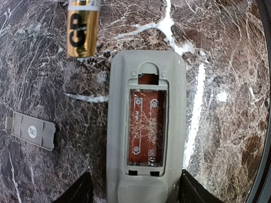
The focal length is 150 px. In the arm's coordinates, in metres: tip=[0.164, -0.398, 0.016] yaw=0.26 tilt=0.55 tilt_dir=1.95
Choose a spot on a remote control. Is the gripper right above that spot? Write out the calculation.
Remote control: pixel (146, 76)
Spot straight below the gripper: (135, 178)
Error right in the image ~ 0.009 m
Error up in the image ~ 0.068 m
Image right, in the arm's axes = (cos(yaw), sin(yaw)) = (cos(0.26), sin(0.26)) = (0.966, 0.257)
Image up, in the arm's axes = (-sin(yaw), cos(yaw)) = (-0.257, 0.966)
Move = error right * image right + error up * image up = 0.009 * (0.966, 0.257) + 0.068 * (-0.257, 0.966) = (-0.009, 0.068) m
New position = tip + move = (0.164, -0.398) + (-0.009, 0.068) = (0.155, -0.330) m
Distance to move = sqrt((-0.009)**2 + 0.068**2) = 0.069 m
Lined up (within 0.02 m)? 0.069 >= 0.02, so no
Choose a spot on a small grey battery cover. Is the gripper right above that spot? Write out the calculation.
Small grey battery cover: pixel (33, 131)
Spot straight below the gripper: (135, 178)
Error right in the image ~ -0.089 m
Error up in the image ~ 0.031 m
Image right, in the arm's axes = (cos(yaw), sin(yaw)) = (cos(0.26), sin(0.26)) = (0.966, 0.257)
Image up, in the arm's axes = (-sin(yaw), cos(yaw)) = (-0.257, 0.966)
Move = error right * image right + error up * image up = -0.089 * (0.966, 0.257) + 0.031 * (-0.257, 0.966) = (-0.094, 0.007) m
New position = tip + move = (0.164, -0.398) + (-0.094, 0.007) = (0.070, -0.391) m
Distance to move = sqrt((-0.094)**2 + 0.007**2) = 0.094 m
Lined up (within 0.02 m)? 0.094 >= 0.02, so no
